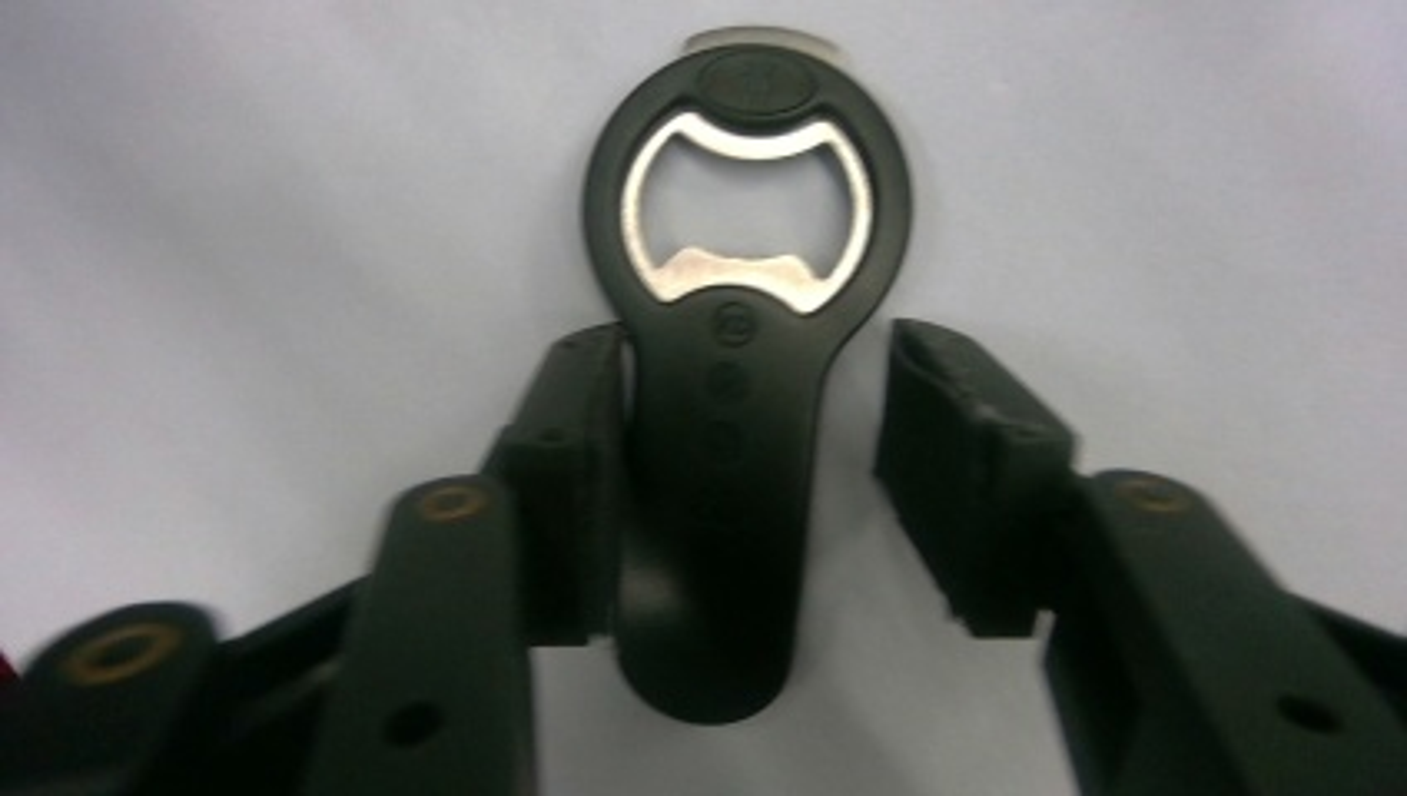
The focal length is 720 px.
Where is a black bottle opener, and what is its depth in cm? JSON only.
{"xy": [741, 323], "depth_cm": 9.7}
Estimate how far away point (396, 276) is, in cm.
11.3
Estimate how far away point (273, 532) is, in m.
0.117
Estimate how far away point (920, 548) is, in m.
0.085
